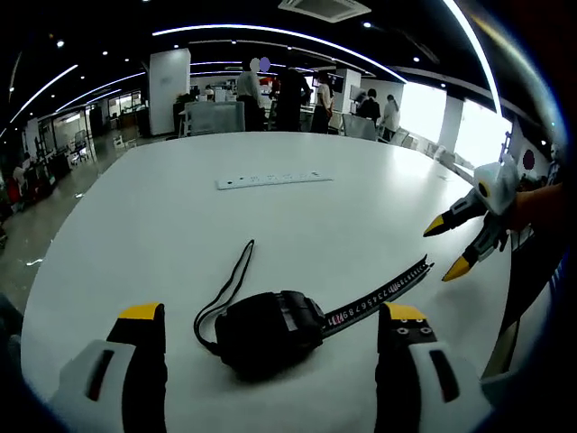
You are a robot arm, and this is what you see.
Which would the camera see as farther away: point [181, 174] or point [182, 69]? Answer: Point [182, 69].
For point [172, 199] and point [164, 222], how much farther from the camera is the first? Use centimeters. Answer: 5.8 cm.
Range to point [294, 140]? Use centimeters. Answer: 82.3 cm.
